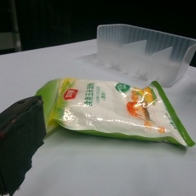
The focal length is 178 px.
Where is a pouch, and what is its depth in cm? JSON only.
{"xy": [113, 110], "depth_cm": 24.5}
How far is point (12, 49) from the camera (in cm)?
179.3
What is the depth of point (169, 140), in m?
0.235
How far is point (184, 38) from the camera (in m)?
0.450
